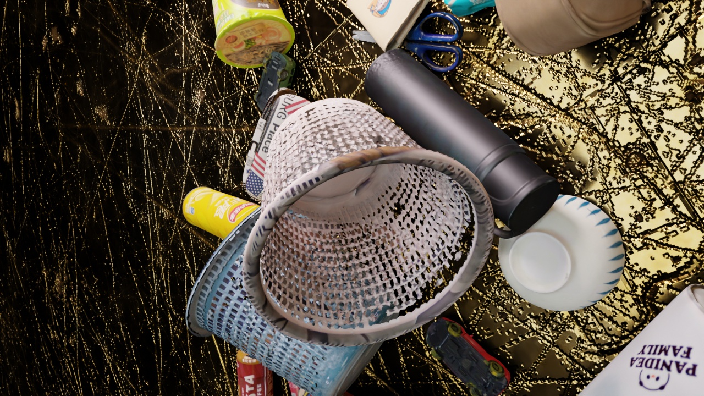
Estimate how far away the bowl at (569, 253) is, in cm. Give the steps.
Edges: (516, 293), (613, 221)
Actual span across the line of sight ≈ 11.7 cm
Apparent span = √((613 - 516)² + (293 - 221)²) = 121 px
Focal length ≈ 500 px
Distance from the camera = focal length × actual span / apparent span = 500 × 11.7 / 121 = 48.3 cm
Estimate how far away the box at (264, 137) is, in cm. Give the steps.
Edges: (295, 94), (246, 191)
Actual span across the line of sight ≈ 15.4 cm
Apparent span = √((295 - 246)² + (191 - 94)²) = 109 px
Distance from the camera = focal length × actual span / apparent span = 500 × 15.4 / 109 = 70.6 cm
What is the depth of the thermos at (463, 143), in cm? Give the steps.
Edges: (377, 58), (539, 219)
Actual span across the line of sight ≈ 23.7 cm
Apparent span = √((539 - 377)² + (219 - 58)²) = 228 px
Distance from the camera = focal length × actual span / apparent span = 500 × 23.7 / 228 = 52.0 cm
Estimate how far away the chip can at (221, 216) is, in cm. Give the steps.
Edges: (185, 195), (246, 217)
Actual span across the line of sight ≈ 10.0 cm
Apparent span = √((246 - 185)² + (217 - 195)²) = 65 px
Distance from the camera = focal length × actual span / apparent span = 500 × 10.0 / 65 = 76.9 cm
